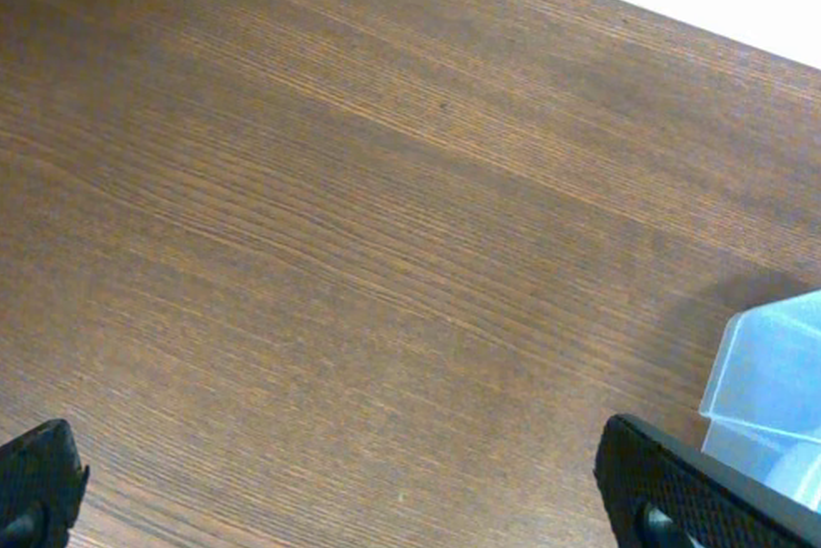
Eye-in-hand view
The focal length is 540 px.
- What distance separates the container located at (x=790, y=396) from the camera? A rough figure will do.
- Approximately 31 cm
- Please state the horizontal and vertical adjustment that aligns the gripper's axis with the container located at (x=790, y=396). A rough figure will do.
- Right by 25 cm / down by 13 cm
